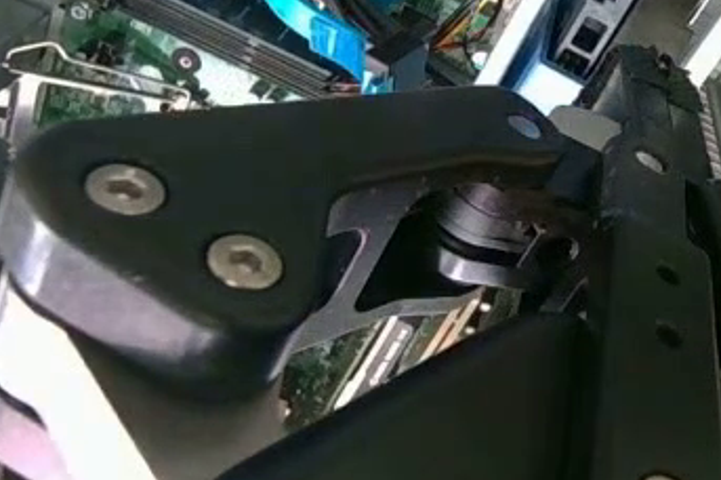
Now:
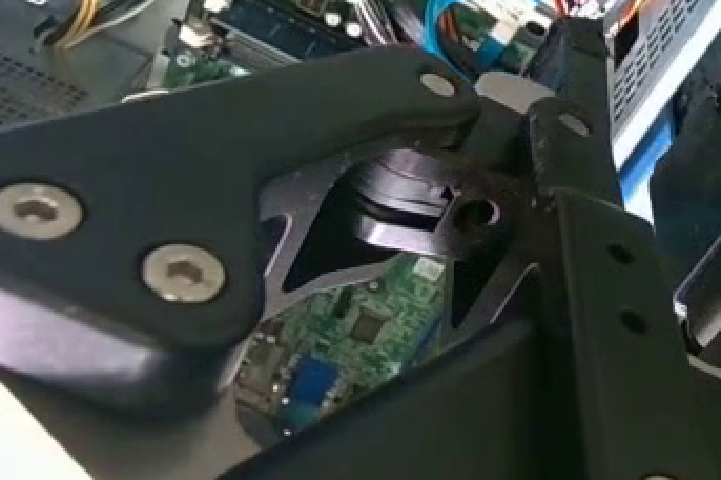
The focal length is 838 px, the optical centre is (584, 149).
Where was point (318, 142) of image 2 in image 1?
on the gripper
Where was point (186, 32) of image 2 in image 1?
out of view
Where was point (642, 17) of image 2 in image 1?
out of view
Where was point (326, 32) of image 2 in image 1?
out of view
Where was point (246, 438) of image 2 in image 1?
on the gripper
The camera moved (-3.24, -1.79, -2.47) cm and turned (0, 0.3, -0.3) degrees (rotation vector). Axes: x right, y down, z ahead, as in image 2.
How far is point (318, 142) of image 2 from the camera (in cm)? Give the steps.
Same point in image 1: it moves with the camera, so can't triangulate
Depth ≈ 8.8 cm
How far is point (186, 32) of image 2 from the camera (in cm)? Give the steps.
Same point in image 1: out of view, so can't triangulate
Depth ≈ 33.0 cm
